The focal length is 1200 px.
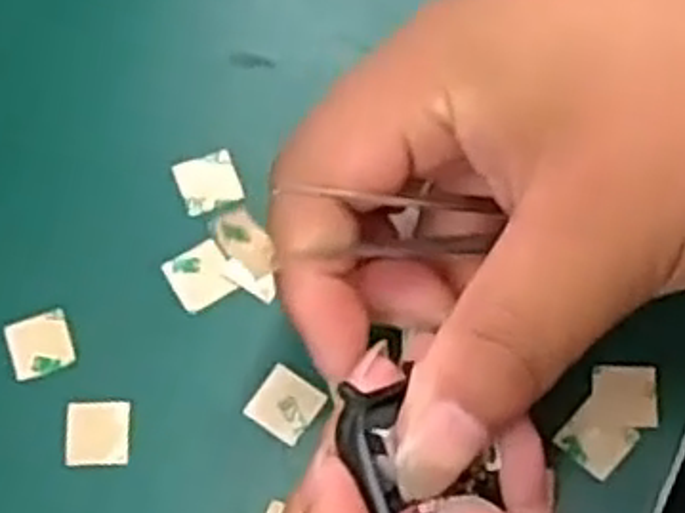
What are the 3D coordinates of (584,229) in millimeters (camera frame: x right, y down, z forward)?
(46, -5, 229)

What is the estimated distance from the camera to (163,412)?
0.961 feet

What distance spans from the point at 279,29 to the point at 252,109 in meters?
0.03

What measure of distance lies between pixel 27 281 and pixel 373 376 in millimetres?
108

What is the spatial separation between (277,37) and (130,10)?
1.66 inches

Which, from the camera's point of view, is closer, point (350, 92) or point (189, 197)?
point (350, 92)

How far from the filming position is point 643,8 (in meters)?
0.23

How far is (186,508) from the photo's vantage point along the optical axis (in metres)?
0.28

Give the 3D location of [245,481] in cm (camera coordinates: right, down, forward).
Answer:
(-2.3, 5.4, 28.6)

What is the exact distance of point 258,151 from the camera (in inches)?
12.50

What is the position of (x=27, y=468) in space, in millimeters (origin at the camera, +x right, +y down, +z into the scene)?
(-76, 51, 288)

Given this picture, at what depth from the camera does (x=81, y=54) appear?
1.085ft

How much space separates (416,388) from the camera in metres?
0.23

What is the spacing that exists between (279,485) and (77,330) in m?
0.07

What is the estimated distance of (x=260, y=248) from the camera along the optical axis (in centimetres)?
24.0

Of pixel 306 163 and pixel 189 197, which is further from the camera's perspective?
pixel 189 197

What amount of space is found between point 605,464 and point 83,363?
130 millimetres

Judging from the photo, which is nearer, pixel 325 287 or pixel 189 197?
pixel 325 287

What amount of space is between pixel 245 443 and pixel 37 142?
3.97 inches

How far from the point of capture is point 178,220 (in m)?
0.31

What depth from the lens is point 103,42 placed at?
333mm
